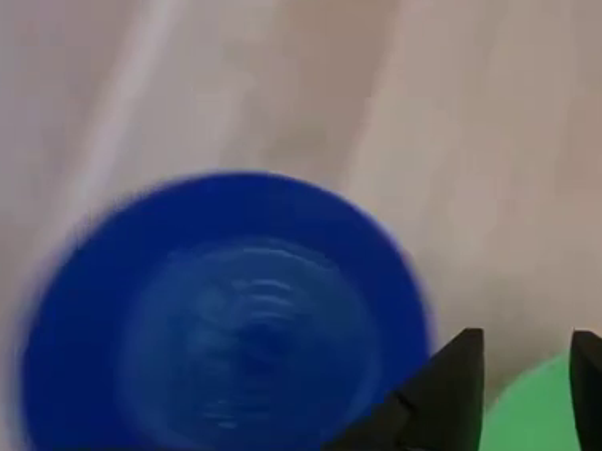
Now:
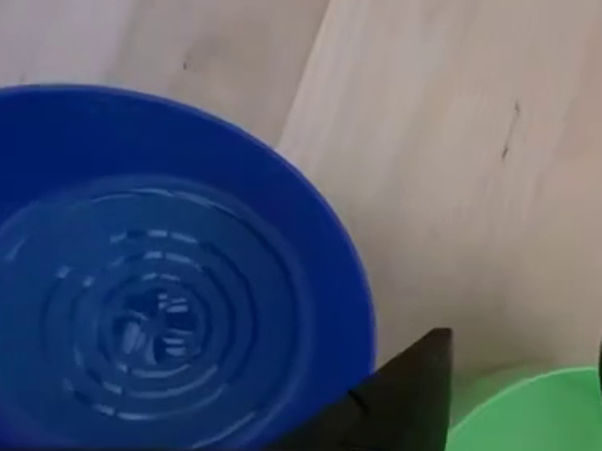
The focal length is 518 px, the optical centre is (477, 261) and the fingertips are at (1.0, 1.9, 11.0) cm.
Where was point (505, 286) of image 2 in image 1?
[523, 299]
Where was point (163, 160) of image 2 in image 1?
[266, 219]
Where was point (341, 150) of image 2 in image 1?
[387, 195]
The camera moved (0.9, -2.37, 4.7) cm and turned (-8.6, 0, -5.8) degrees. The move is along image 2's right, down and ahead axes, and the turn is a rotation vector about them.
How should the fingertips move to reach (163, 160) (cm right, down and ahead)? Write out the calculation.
Same point in image 1: (266, 219)
Lens distortion: small
Without the rotation = (266, 219) rotated by (8.6, 0, 5.8) degrees = (270, 117)
Parallax in x = 270 − 163 = 107 px
Pixels from centre = 270 − 477 = -207 px
Depth = (focal length × move right − pixels from centre × move ahead) / parallax = (518 × 0.9 − (-207) × 4.7) / 107 = (466.2 − (-972.9)) / 107 = 1439.1 / 107 = 13.4 cm
Right of the camera = (x − centre x) × depth / focal length = (163 − 477) × 13.4 / 518 = -8.1 cm
Down from the camera = (y − centre y) × depth / focal length = (160 − 261) × 13.4 / 518 = -2.6 cm
Offset = (right, down, depth) − fingertips = (-8.1, -2.6, 13.4) − (1.0, 1.9, 11.0) = (-9.1, -4.5, 2.4) cm
Between the fingers? no
